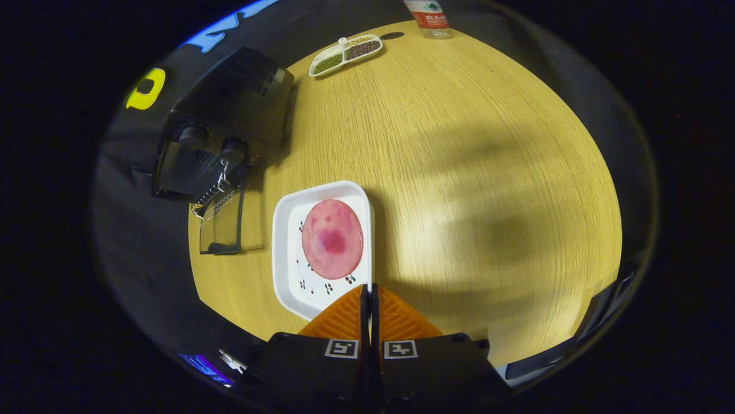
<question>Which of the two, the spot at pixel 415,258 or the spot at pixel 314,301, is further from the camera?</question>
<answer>the spot at pixel 314,301</answer>
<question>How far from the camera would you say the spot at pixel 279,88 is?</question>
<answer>roughly 25.3 centimeters</answer>
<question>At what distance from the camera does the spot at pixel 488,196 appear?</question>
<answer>roughly 12.7 centimeters</answer>
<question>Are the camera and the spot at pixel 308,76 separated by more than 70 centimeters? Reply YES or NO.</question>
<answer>NO</answer>
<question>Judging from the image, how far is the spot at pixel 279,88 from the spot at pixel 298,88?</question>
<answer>roughly 8.5 centimeters</answer>
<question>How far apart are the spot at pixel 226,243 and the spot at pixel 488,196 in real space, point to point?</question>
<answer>roughly 44.6 centimeters</answer>
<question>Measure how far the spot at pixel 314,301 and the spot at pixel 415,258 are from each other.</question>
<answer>roughly 13.0 centimeters</answer>
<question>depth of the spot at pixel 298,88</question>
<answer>roughly 32.0 centimeters</answer>
